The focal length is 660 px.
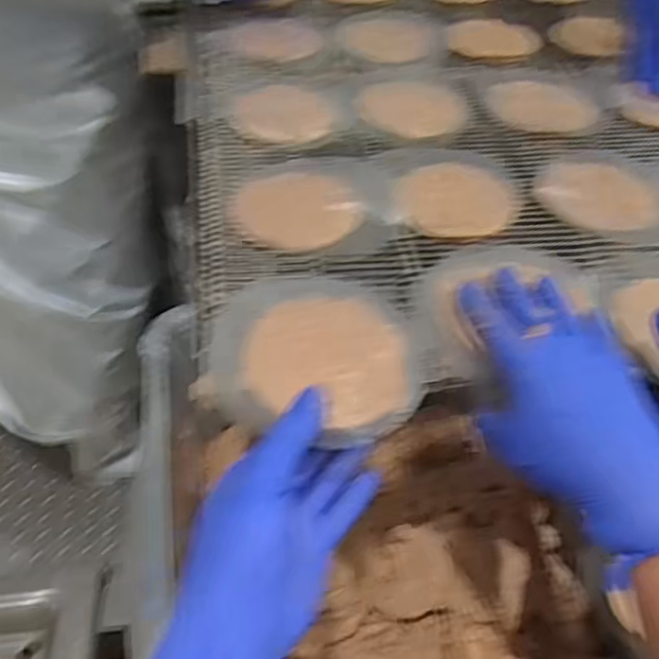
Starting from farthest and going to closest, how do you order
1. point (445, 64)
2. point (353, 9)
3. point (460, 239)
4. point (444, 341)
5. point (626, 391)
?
point (353, 9) > point (445, 64) > point (460, 239) > point (444, 341) > point (626, 391)

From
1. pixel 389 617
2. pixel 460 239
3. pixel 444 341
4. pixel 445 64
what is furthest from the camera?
pixel 445 64

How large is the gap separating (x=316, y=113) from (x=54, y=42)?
12.58 inches

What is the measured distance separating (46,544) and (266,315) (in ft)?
2.844

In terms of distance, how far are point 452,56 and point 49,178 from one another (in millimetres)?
447

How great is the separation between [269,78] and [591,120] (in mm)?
289

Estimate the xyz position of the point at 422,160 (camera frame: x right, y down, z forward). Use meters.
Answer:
(0.074, -0.135, 0.526)

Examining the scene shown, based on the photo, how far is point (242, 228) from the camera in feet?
1.493

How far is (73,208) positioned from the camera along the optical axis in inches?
30.03

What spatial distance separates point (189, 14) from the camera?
2.316 feet

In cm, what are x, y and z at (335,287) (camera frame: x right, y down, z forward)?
(0.4, -2.7, 42.2)

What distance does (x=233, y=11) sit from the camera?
28.09 inches

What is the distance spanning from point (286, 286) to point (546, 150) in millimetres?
270

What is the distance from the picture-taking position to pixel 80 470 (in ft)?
3.738

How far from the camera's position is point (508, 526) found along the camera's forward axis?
0.544 meters

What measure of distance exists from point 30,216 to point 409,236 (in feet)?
1.583

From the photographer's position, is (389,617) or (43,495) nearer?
(389,617)

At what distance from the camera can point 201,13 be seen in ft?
2.323

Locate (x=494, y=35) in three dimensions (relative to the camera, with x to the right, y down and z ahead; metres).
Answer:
(0.167, -0.298, 0.672)

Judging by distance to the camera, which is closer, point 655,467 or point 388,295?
point 655,467

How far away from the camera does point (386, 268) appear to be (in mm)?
441

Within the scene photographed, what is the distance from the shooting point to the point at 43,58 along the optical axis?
68.2 centimetres

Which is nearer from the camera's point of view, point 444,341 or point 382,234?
point 444,341
